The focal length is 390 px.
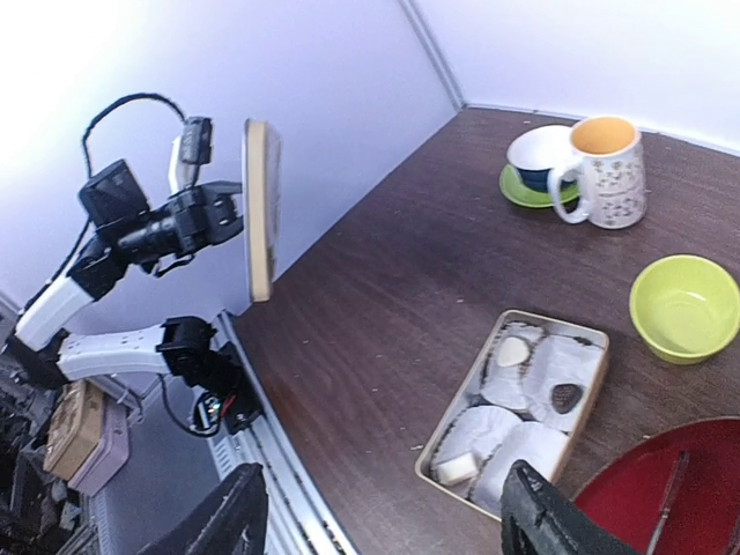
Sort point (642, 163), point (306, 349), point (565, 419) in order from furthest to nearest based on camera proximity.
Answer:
point (306, 349)
point (642, 163)
point (565, 419)

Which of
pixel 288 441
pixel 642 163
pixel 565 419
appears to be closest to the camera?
pixel 565 419

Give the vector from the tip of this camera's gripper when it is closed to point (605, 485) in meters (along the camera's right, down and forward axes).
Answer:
(0.197, 0.128, 0.174)

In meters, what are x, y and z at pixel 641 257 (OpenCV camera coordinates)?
(0.312, -0.020, 0.389)

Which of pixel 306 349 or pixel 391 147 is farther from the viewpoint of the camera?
pixel 391 147

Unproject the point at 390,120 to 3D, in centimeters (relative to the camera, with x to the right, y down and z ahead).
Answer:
(3.2, -34.0, 82.4)

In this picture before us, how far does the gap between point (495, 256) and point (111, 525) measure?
830 mm

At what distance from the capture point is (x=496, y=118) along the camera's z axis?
73.7cm

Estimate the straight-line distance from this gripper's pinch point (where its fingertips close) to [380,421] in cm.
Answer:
36.2

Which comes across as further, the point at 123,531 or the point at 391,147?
the point at 391,147

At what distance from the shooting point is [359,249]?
68.0 cm

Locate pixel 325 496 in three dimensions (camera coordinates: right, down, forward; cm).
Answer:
(-5.8, 25.6, 40.0)

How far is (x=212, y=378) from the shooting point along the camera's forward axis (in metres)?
0.545

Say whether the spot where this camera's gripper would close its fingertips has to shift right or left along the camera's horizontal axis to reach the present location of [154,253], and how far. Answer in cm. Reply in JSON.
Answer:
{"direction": "left", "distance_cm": 25.8}

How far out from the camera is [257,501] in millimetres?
86

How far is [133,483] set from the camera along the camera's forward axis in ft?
1.851

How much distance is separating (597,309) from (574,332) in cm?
6.2

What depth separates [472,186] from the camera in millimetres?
634

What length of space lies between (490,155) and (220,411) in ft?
2.079

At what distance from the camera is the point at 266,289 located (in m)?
0.239

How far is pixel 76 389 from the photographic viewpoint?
650mm

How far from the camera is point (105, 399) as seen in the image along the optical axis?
26.65 inches

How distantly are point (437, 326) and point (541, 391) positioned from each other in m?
0.168

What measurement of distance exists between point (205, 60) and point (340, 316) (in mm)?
507

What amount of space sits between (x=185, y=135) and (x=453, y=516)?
1.553ft

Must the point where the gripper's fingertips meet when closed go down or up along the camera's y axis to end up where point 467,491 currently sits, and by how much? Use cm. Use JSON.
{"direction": "down", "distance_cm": 14.1}

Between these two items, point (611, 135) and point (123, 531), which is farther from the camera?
point (123, 531)
